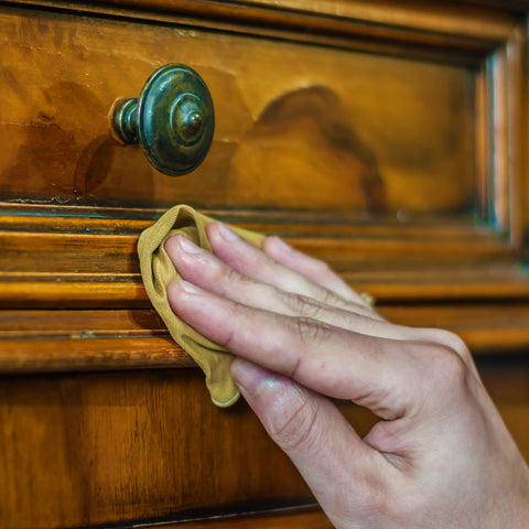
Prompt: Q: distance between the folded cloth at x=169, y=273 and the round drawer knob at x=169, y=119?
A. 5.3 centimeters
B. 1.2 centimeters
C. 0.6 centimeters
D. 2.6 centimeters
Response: A

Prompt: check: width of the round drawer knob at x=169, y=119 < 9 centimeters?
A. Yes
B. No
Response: A

